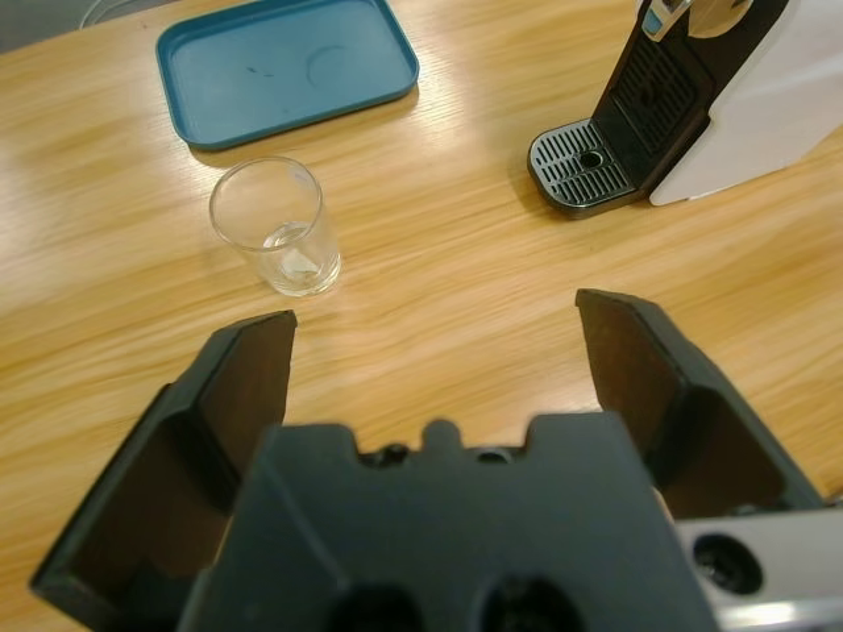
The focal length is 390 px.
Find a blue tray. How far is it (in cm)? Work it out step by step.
Position in the image: (253, 71)
Edge pixels: (166, 95), (399, 28)
Apparent span = sqrt((399 - 166)^2 + (95 - 28)^2) = 242 px
Actual span: about 24.1 cm
Depth = focal length * actual span / apparent span = 390 * 24.1 / 242 = 38.8 cm
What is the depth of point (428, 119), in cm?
38.1
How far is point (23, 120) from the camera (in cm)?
36.3
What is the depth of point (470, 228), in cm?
34.9
